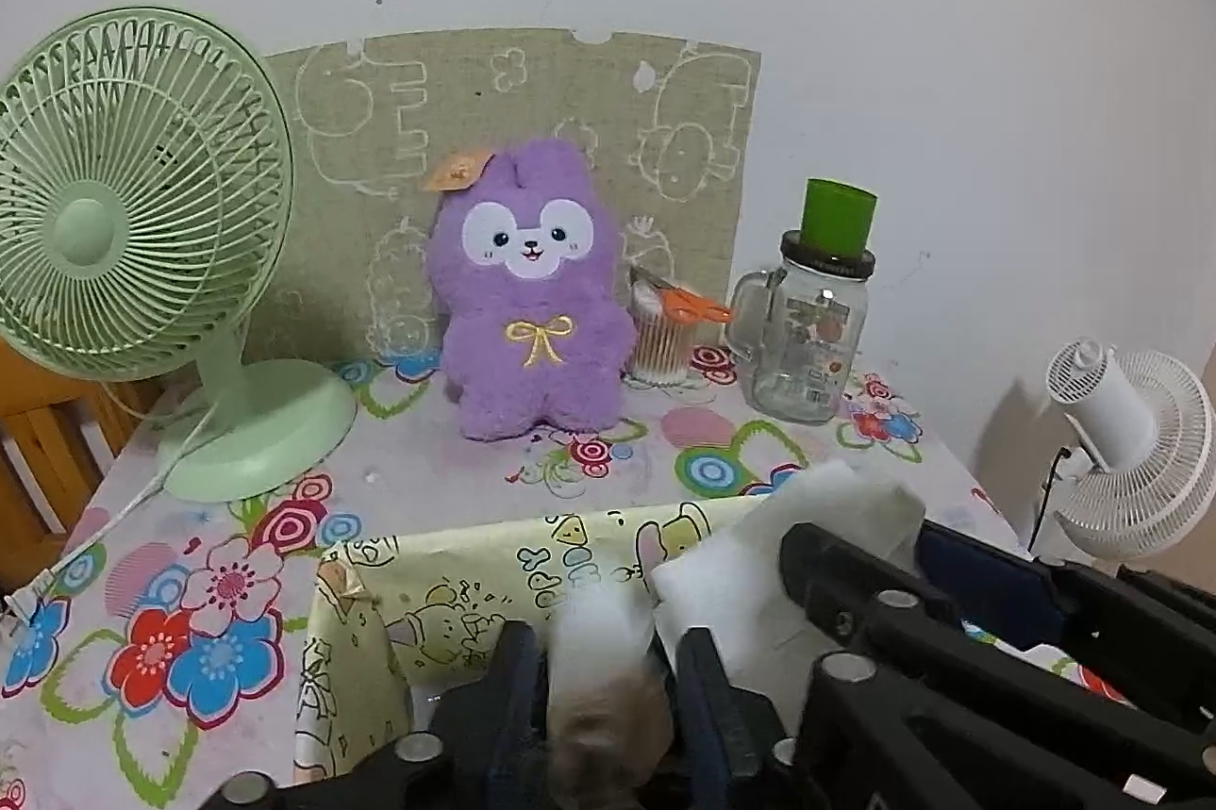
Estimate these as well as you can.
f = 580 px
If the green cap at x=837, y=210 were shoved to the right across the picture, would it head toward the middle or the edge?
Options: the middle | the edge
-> the edge
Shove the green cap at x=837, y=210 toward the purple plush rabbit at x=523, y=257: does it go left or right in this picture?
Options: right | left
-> left
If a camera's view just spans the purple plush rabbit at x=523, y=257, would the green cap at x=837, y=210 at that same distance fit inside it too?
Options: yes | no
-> yes
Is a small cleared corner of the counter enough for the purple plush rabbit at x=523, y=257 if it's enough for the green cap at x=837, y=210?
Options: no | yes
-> no
